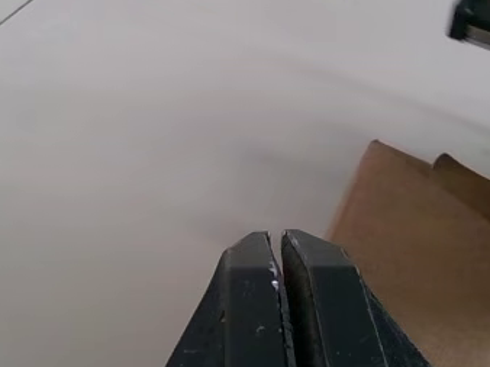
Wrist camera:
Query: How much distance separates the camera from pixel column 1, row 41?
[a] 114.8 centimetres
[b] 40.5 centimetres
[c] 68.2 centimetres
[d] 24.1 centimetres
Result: [d] 24.1 centimetres
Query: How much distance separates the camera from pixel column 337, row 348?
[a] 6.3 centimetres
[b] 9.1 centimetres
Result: [a] 6.3 centimetres
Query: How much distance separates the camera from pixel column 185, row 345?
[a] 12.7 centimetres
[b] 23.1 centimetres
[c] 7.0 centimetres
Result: [c] 7.0 centimetres
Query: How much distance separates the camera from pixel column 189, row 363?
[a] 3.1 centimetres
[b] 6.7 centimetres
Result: [b] 6.7 centimetres
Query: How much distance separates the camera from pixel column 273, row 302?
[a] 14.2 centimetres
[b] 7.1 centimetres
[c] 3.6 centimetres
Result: [b] 7.1 centimetres
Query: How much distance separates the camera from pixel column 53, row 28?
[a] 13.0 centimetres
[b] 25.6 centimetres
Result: [b] 25.6 centimetres
